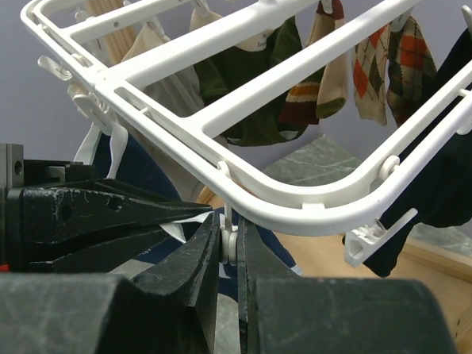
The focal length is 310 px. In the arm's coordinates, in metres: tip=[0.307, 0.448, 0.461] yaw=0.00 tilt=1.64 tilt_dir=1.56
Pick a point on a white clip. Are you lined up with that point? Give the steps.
White clip: pixel (228, 230)
Where the gripper would land if lowered straight down: (229, 222)
Gap right in the image ≈ 0.002 m
Gap up in the image ≈ -0.010 m
Image right, in the arm's axes = (cos(yaw), sin(yaw)) = (cos(0.00), sin(0.00)) = (1.000, 0.000)
Image up, in the arm's axes = (-sin(yaw), cos(yaw)) = (0.000, 1.000)
Move = gap right * image right + gap up * image up = 0.002 * (1.000, 0.000) + (-0.010) * (0.000, 1.000) = (0.002, -0.010) m
Target = tip + move = (0.307, 0.448) + (0.002, -0.010) = (0.309, 0.438) m
Distance to move = sqrt(0.002^2 + (-0.010)^2) = 0.010 m
Lined up (within 0.02 m)? 0.010 < 0.02, so yes
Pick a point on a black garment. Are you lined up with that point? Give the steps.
Black garment: pixel (449, 192)
Where the gripper would land if lowered straight down: (229, 222)
Gap right in the image ≈ 0.172 m
Gap up in the image ≈ 0.097 m
Image right, in the arm's axes = (cos(yaw), sin(yaw)) = (cos(0.00), sin(0.00)) = (1.000, 0.000)
Image up, in the arm's axes = (-sin(yaw), cos(yaw)) = (0.000, 1.000)
Move = gap right * image right + gap up * image up = 0.172 * (1.000, 0.000) + 0.097 * (0.000, 1.000) = (0.172, 0.097) m
Target = tip + move = (0.307, 0.448) + (0.172, 0.097) = (0.479, 0.545) m
Distance to move = sqrt(0.172^2 + 0.097^2) = 0.197 m
Lined up (within 0.02 m)? 0.197 >= 0.02, so no
